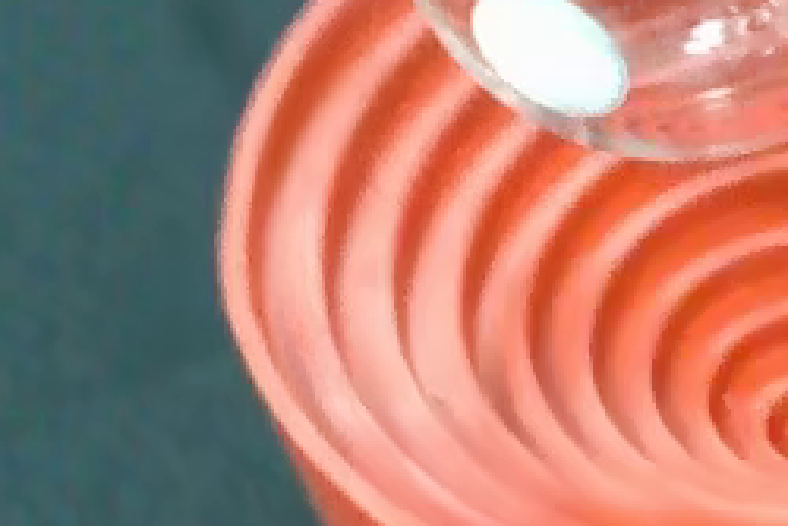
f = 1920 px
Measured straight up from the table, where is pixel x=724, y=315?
0.7 in.
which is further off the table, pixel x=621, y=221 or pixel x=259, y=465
Pixel x=621, y=221.
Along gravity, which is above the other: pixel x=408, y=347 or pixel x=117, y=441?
Pixel x=408, y=347.
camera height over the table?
6.3 in.
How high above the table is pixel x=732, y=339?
0.7 in.
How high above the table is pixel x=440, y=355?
1.5 in.
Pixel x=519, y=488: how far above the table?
1.5 in.
